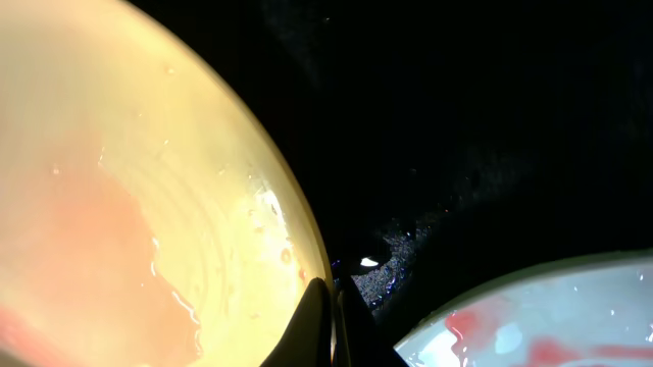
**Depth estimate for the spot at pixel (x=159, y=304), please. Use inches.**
about 4.8 in

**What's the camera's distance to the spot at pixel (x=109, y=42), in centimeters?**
about 9.0 cm

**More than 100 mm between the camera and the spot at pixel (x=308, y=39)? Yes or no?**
no

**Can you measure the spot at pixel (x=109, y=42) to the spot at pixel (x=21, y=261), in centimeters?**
about 10.0 cm

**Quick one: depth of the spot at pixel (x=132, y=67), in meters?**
about 0.092 m

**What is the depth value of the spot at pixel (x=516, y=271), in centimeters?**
about 9.9 cm

